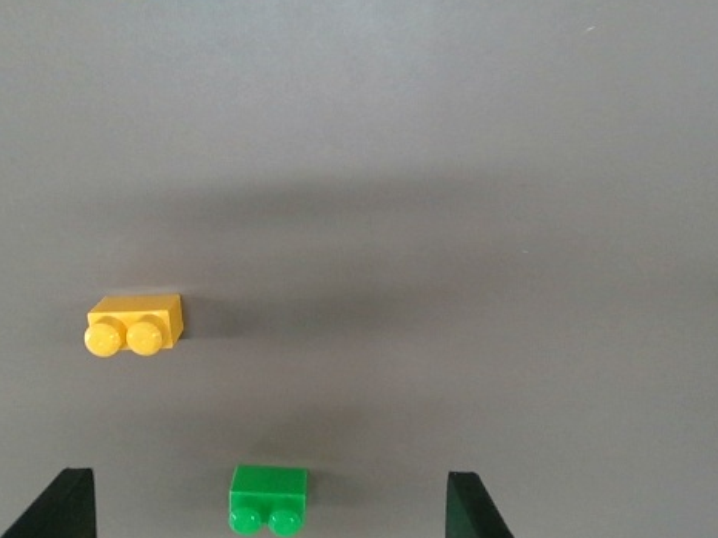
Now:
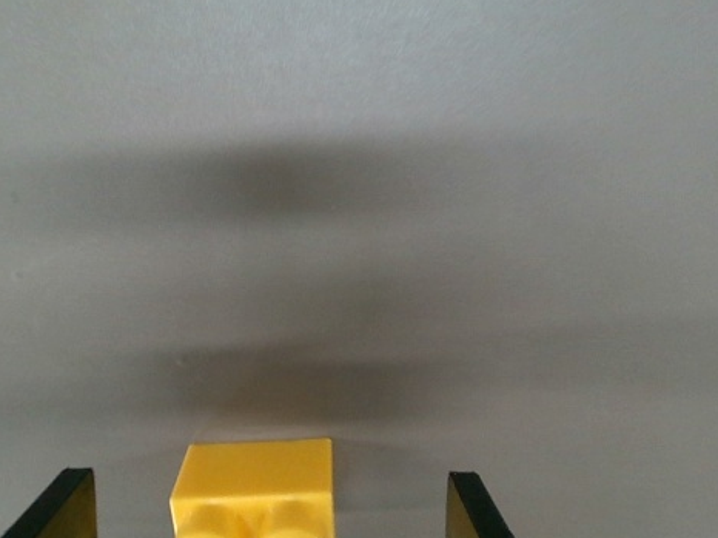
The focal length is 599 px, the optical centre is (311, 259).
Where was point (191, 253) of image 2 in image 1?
[103, 188]
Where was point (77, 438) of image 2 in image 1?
[44, 291]
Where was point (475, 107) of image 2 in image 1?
[240, 114]
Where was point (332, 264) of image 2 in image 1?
[174, 195]
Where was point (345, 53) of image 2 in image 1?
[174, 88]
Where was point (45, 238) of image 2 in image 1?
[28, 179]
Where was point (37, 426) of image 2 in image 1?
[23, 283]
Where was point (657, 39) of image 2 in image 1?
[326, 82]
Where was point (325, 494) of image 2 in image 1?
[166, 310]
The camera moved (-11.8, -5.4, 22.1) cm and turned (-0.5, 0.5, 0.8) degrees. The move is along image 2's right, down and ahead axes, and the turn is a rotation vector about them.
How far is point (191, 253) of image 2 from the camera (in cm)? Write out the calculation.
In image 1: (103, 188)
Lens distortion: small
Corrected for the turn = (103, 188) rotated by (0.5, -0.5, -0.8) degrees = (96, 185)
Disparity in x = 96 − 191 = -95 px
Pixels from centre = 96 − 311 = -215 px
Depth = (focal length × move right − pixels from centre × move ahead) / disparity = (599 × (-11.8) − (-215) × 22.1) / (-95) = (-7068.2 − (-4751.5)) / (-95) = -2316.7 / (-95) = 24.4 cm
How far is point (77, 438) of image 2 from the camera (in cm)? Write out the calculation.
In image 1: (44, 291)
Lens distortion: small
Corrected for the turn = (44, 291) rotated by (0.5, -0.5, -0.8) degrees = (38, 290)
Disparity in y = 290 − 438 = -148 px
Pixels from centre = 290 − 259 = 31 px
Depth = (focal length × move down − pixels from centre × move ahead) / disparity = (599 × (-5.4) − 31 × 22.1) / (-148) = (-3234.6 − 685.1) / (-148) = -3919.7 / (-148) = 26.5 cm
